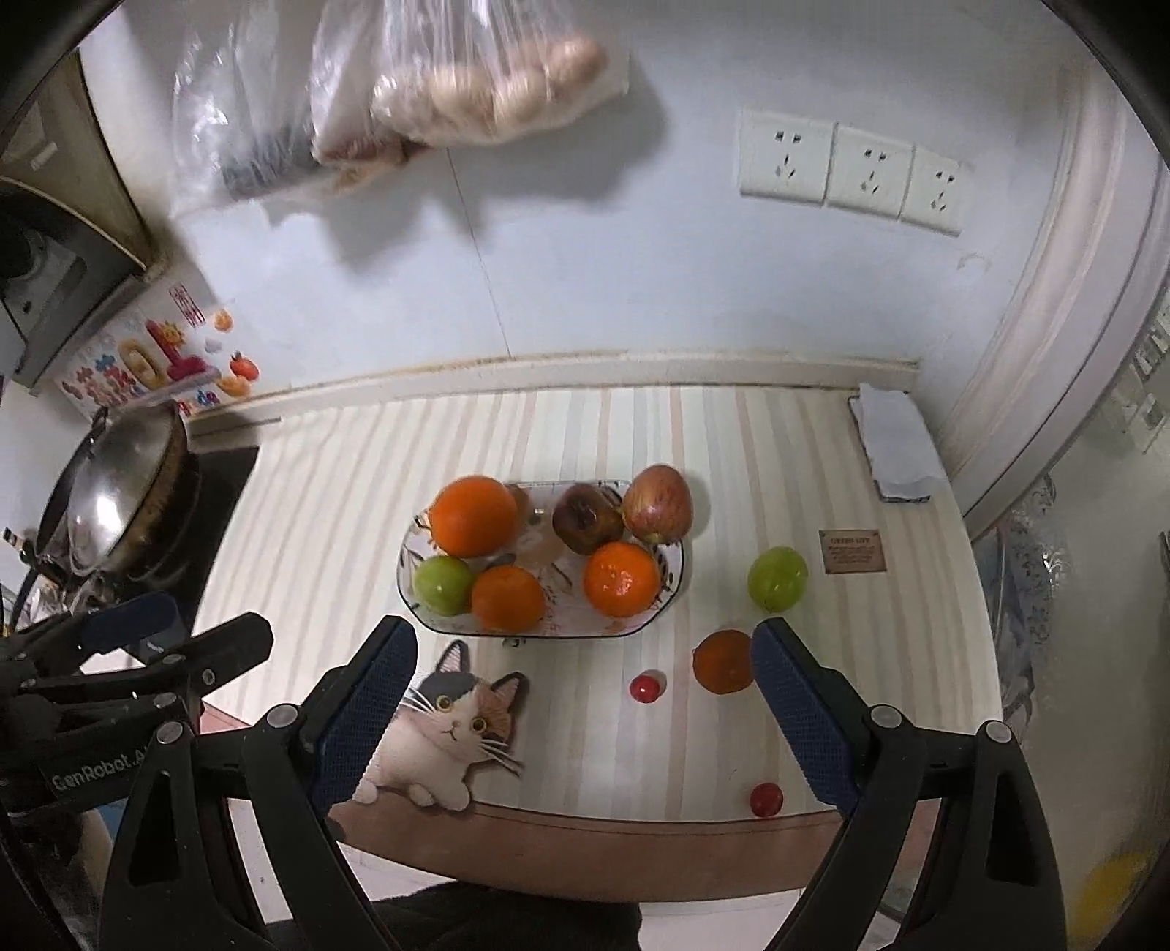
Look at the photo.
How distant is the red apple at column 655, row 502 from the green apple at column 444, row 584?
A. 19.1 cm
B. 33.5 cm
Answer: A.
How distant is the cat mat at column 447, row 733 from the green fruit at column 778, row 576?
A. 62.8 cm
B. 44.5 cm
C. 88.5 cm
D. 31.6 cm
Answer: D.
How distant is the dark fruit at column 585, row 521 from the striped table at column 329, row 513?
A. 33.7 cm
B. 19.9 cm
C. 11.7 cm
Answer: A.
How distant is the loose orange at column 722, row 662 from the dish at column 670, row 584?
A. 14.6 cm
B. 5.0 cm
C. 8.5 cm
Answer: C.
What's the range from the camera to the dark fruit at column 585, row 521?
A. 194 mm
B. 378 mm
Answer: B.
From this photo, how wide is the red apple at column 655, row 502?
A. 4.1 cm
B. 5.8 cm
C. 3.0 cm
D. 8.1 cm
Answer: B.
